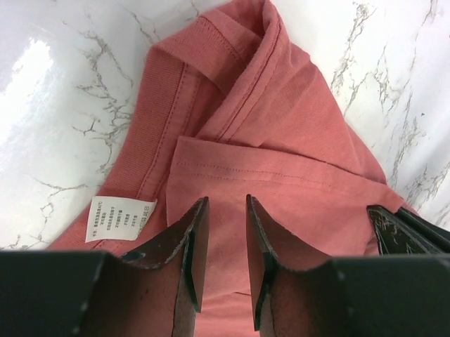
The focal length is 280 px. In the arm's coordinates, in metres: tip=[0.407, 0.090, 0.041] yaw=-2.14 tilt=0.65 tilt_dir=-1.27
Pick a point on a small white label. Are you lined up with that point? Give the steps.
Small white label: pixel (116, 217)
Going straight down, the gripper lands at: (213, 191)
Gap right in the picture ≈ -0.055 m
Gap up in the picture ≈ -0.008 m
Picture right, in the arm's axes = (cos(yaw), sin(yaw)) = (cos(-2.14), sin(-2.14)) = (-0.539, -0.842)
Picture up, in the arm's axes = (-sin(yaw), cos(yaw)) = (0.842, -0.539)
Move = gap right * picture right + gap up * picture up = -0.055 * (-0.539, -0.842) + (-0.008) * (0.842, -0.539) = (0.023, 0.051) m
Target = tip + move = (0.407, 0.090) + (0.023, 0.051) = (0.430, 0.141) m
Distance to move = sqrt(0.023^2 + 0.051^2) = 0.056 m
Lined up (within 0.02 m)? 0.056 >= 0.02, so no
